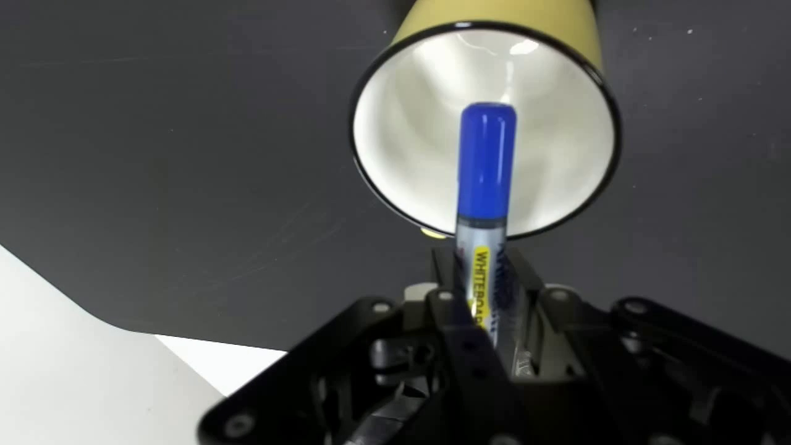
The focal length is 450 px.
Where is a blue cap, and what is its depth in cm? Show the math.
Position in the image: (487, 118)
Edges: (483, 218), (489, 102)
Size in the image = sqrt((489 - 483)**2 + (218 - 102)**2) = 116 px
Actual size ~ 3.7 cm
Distance = focal length * actual size / size in the image = 450 * 3.7 / 116 = 14.4 cm
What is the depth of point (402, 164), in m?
0.192
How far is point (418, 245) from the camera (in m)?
0.346
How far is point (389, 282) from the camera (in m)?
0.393
